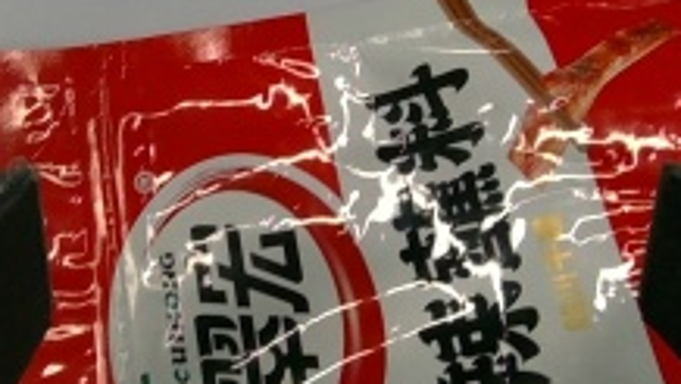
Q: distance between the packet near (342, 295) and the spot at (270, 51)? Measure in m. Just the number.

0.066

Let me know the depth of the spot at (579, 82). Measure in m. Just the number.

0.166

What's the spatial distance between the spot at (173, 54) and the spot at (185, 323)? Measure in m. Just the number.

0.070

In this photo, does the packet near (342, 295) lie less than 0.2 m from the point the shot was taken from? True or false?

True.

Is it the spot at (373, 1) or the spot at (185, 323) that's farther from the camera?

spot at (373, 1)

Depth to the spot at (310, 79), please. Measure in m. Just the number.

0.177

